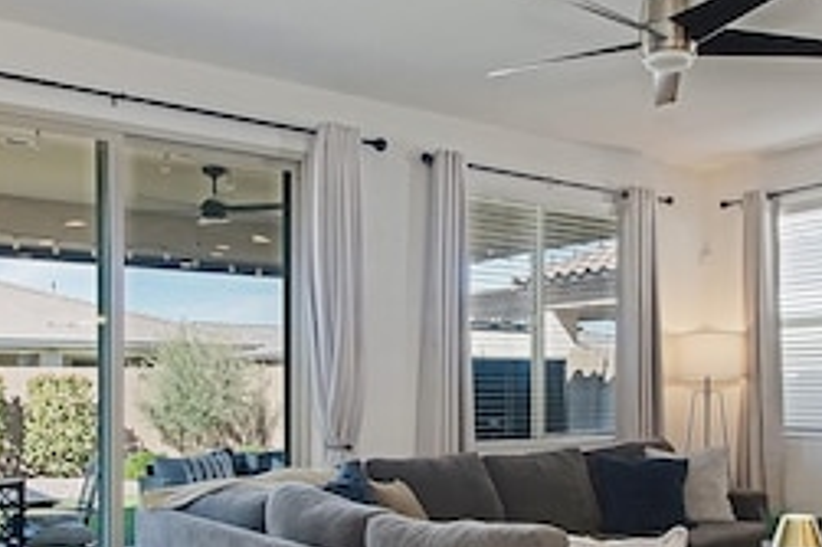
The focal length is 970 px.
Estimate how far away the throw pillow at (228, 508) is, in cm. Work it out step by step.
Edge pixels: (180, 507), (265, 524)
True size ~ 32.9 cm
Size in pixels = sqrt((265 - 180)**2 + (524 - 507)**2) = 87 px
Depth = focal length * true size / size in pixels = 970 * 32.9 / 87 = 366.8 cm
